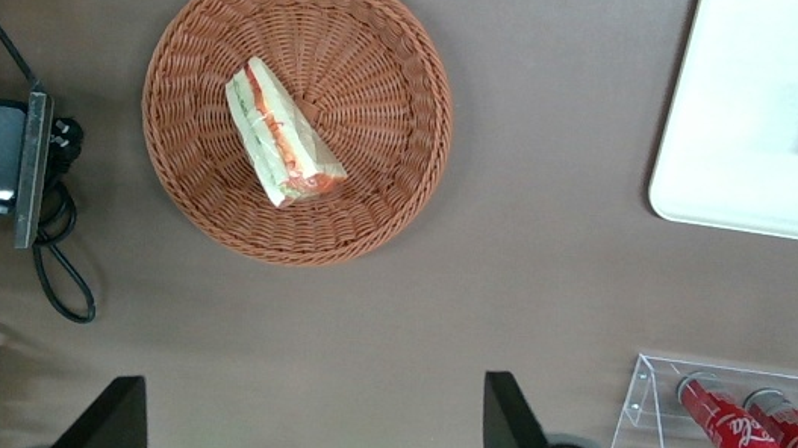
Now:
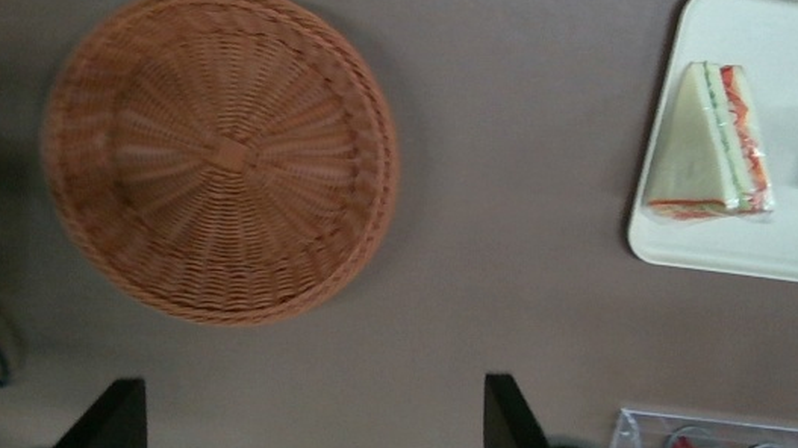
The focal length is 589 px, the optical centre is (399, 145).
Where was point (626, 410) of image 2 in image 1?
[643, 356]
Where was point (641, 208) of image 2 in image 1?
[661, 171]
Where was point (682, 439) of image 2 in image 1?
[693, 382]
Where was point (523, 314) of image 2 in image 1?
[554, 264]
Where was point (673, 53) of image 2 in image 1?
[691, 33]
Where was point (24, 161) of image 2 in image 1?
[117, 117]
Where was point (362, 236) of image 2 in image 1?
[417, 187]
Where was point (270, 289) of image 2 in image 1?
[332, 235]
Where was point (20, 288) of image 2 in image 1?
[107, 232]
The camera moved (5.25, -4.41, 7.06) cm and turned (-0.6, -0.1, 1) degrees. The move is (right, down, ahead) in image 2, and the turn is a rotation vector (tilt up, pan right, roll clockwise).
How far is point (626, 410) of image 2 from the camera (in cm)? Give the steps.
Same point in image 1: (643, 356)
Lens distortion: small
Without the rotation = (643, 356) rotated by (0.6, 0.1, -1) degrees = (647, 345)
Parallax in y = 345 - 410 = -65 px
Pixels from centre = 345 - 145 = 200 px
Depth = (focal length * move down - pixels from centre * move ahead) / parallax = (589 * (-4.41) - 200 * 7.06) / (-65) = (-2597.49 - 1412) / (-65) = -4009.49 / (-65) = 61.7 cm
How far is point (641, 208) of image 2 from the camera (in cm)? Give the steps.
Same point in image 1: (661, 171)
Lens distortion: small
Without the rotation = (661, 171) rotated by (0.6, 0.1, -1) degrees = (662, 160)
Parallax in y = 160 - 208 = -48 px
Pixels from centre = 160 - 145 = 15 px
Depth = (focal length * move down - pixels from centre * move ahead) / parallax = (589 * (-4.41) - 15 * 7.06) / (-48) = (-2597.49 - 105.9) / (-48) = -2703.39 / (-48) = 56.3 cm
